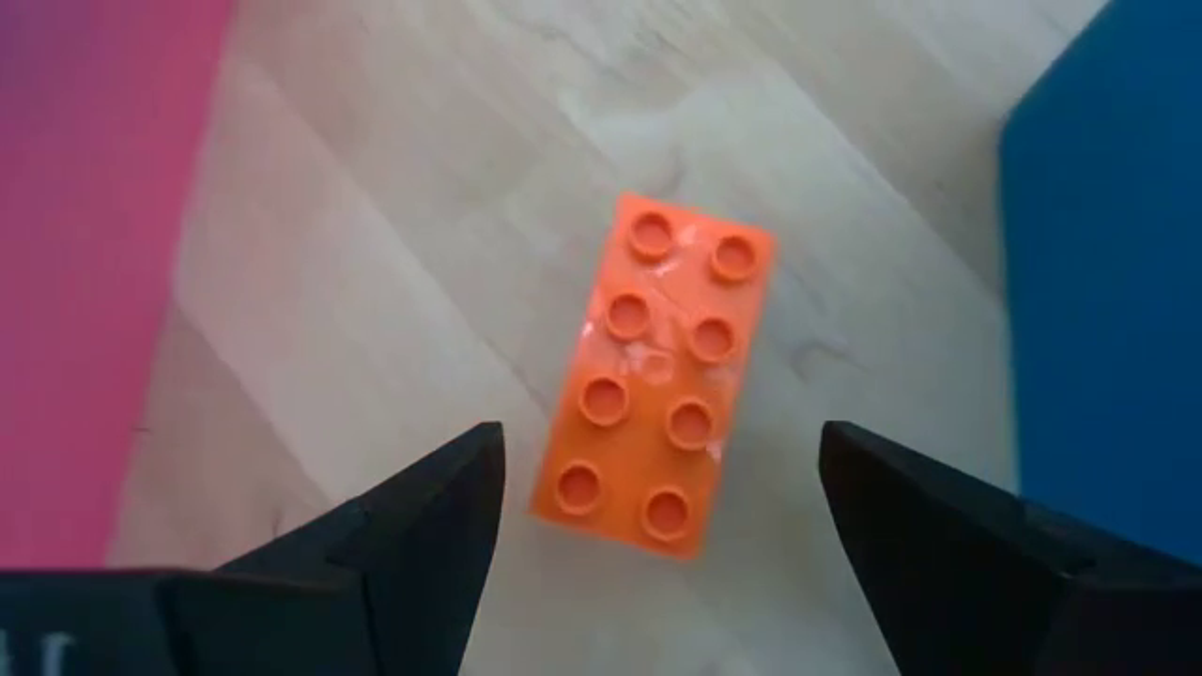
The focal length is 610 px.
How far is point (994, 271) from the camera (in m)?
0.13
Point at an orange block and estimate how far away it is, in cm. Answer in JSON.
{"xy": [656, 372], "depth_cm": 11.1}
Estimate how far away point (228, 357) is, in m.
0.13
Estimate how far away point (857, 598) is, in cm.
12.3
